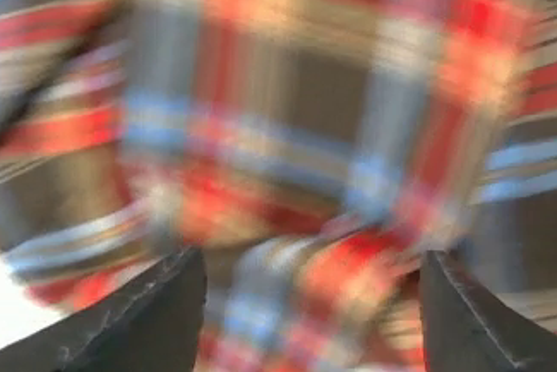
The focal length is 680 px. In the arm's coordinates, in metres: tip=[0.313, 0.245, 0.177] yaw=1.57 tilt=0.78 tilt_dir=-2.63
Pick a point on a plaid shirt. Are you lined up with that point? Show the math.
Plaid shirt: pixel (317, 28)
Spot straight below the gripper: (477, 158)
Gap right in the picture: about -0.073 m
Gap up in the picture: about 0.052 m
Picture right, in the arm's axes = (cos(yaw), sin(yaw)) = (cos(1.57), sin(1.57)) = (0.001, 1.000)
Picture up, in the arm's axes = (-sin(yaw), cos(yaw)) = (-1.000, 0.001)
Move = gap right * picture right + gap up * picture up = -0.073 * (0.001, 1.000) + 0.052 * (-1.000, 0.001) = (-0.052, -0.073) m
Target = tip + move = (0.313, 0.245) + (-0.052, -0.073) = (0.261, 0.172) m
Distance to move = sqrt((-0.052)^2 + (-0.073)^2) = 0.090 m
Lined up (within 0.02 m)? 0.090 >= 0.02, so no
